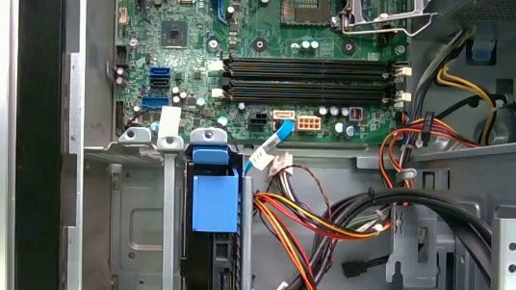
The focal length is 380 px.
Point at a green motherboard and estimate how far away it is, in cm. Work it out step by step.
Position in the image: (239, 6)
Endpoints: (117, 44), (406, 44)
Apparent size = 406 - 117 = 289 px
Real size ≈ 24.2 cm
Distance = focal length * real size / apparent size = 380 * 24.2 / 289 = 31.8 cm
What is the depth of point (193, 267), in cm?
18.2
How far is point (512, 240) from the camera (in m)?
0.175
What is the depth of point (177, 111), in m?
0.263
